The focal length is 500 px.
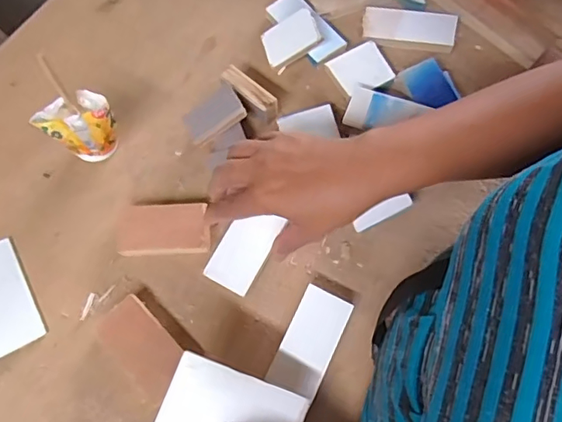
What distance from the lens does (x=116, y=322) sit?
434 millimetres

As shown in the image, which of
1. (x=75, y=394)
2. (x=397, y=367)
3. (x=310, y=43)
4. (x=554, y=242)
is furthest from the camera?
(x=310, y=43)

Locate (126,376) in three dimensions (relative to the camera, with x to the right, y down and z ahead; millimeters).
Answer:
(-133, 142, 430)

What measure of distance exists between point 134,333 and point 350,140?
245mm

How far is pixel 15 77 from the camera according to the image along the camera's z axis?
20.85 inches

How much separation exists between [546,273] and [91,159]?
0.41 m

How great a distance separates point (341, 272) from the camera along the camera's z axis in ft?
1.50

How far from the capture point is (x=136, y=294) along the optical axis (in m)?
0.46

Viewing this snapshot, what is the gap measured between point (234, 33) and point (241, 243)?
24.3 cm

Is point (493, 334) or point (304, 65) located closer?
point (493, 334)

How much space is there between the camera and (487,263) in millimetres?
276

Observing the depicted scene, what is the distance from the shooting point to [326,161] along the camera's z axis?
379 millimetres

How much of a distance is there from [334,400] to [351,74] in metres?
0.31

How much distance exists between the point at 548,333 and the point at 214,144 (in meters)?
0.34

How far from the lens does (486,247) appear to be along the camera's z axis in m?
0.28

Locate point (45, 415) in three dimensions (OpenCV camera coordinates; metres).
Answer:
(-0.202, 0.175, 0.430)

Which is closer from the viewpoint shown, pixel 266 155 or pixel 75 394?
pixel 266 155

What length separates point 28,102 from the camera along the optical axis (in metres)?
0.52

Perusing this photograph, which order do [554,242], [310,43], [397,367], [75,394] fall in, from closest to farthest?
[554,242], [397,367], [75,394], [310,43]

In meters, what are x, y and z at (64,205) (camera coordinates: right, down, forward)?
(-0.210, -0.006, 0.485)

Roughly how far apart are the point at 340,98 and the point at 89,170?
0.26m

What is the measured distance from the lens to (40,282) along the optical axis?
46.4cm

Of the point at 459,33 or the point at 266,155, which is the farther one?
the point at 459,33
